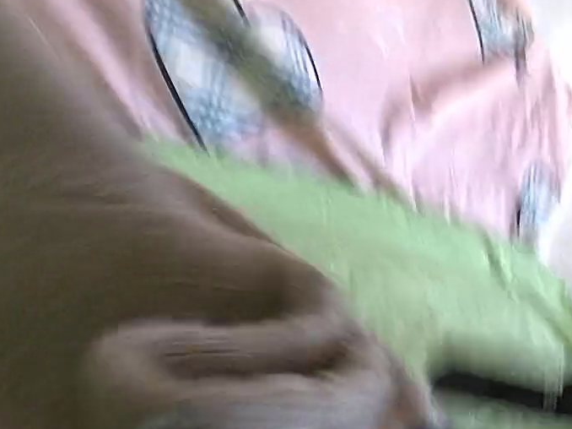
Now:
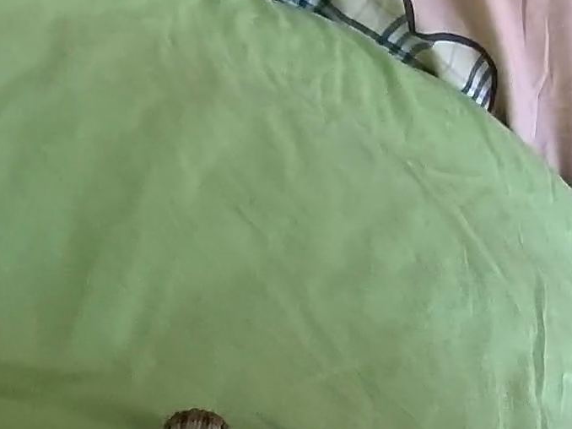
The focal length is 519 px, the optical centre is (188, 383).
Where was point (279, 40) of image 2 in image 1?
out of view
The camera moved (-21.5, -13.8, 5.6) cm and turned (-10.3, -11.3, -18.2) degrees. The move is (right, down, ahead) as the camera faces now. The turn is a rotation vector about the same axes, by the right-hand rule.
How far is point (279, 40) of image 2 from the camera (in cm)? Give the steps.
Match in image 1: out of view, so can't triangulate
Depth by eye ≈ 23.9 cm
